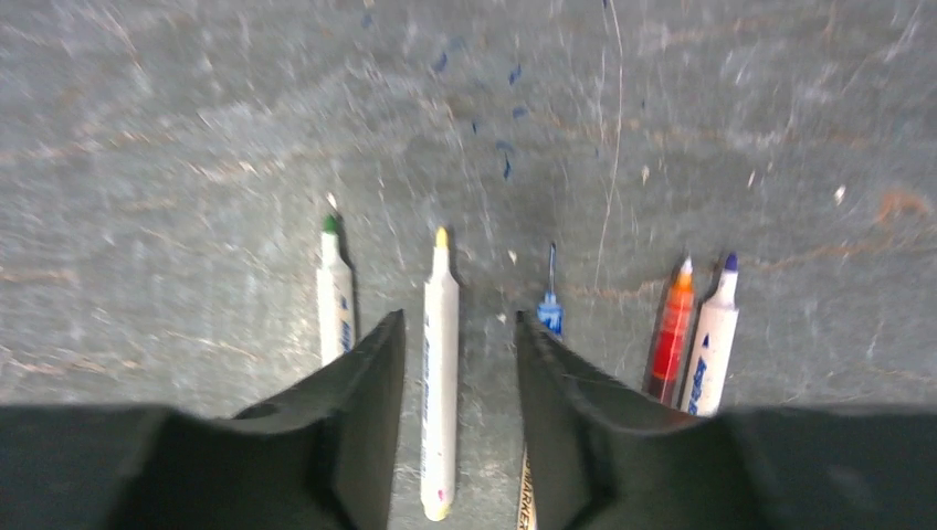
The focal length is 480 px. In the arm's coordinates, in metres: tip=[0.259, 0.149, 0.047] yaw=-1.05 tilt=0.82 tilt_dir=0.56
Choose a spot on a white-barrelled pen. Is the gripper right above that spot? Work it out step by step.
White-barrelled pen: pixel (440, 304)
Where the gripper would land: (465, 303)
Error right in the image ≈ -0.010 m
Error up in the image ≈ 0.000 m
Image right, in the arm's axes = (cos(yaw), sin(yaw)) = (cos(-1.05), sin(-1.05)) = (0.498, -0.867)
Image up, in the arm's axes = (-sin(yaw), cos(yaw)) = (0.867, 0.498)
Move = error right × image right + error up × image up = -0.010 × (0.498, -0.867) + 0.000 × (0.867, 0.498) = (-0.005, 0.009) m
Target = tip + move = (0.259, 0.149) + (-0.005, 0.009) = (0.254, 0.158) m
Length of the move = √((-0.005)² + 0.009²) = 0.010 m
Lined up (within 0.02 m)? 0.010 < 0.02, so yes
